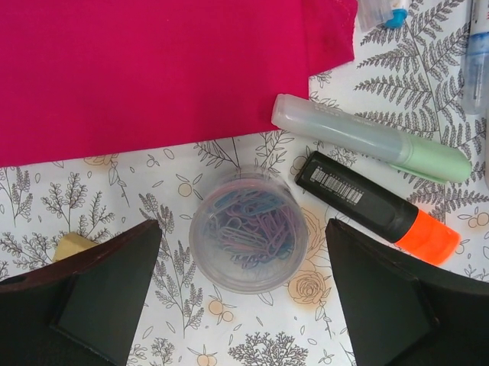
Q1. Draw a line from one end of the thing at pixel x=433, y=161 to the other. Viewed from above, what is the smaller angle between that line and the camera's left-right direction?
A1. approximately 17°

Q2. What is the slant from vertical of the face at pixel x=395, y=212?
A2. approximately 78°

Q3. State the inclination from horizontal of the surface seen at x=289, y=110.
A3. approximately 28°

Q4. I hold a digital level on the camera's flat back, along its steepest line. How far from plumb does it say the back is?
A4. approximately 78°

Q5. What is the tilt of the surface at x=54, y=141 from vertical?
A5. approximately 88°

